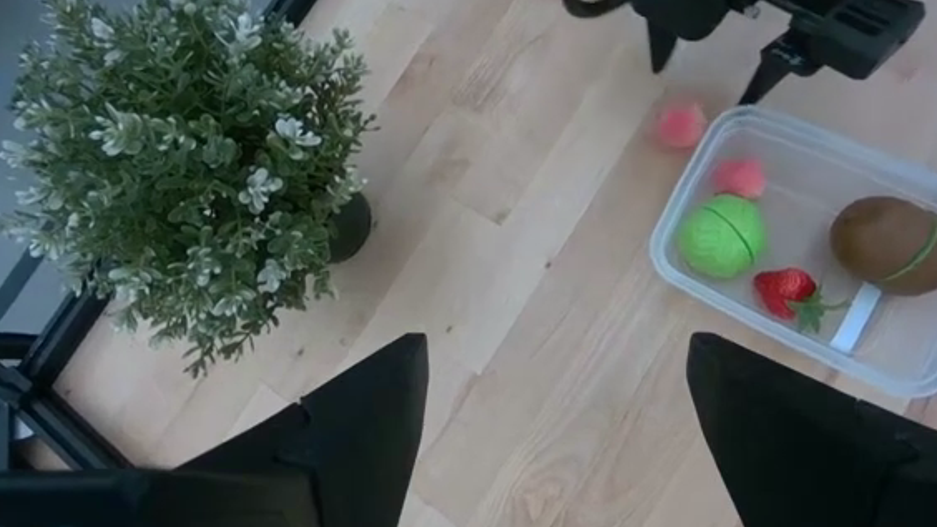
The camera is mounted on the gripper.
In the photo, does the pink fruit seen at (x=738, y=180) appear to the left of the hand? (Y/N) N
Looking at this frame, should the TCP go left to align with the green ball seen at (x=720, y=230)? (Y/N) N
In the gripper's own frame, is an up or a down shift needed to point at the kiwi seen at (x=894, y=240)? down
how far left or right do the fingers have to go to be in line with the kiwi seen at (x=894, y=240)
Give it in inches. 8.0in to the right
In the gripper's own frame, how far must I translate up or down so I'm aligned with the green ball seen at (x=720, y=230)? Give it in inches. 1.3in down
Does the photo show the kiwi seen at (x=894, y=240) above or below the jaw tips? above
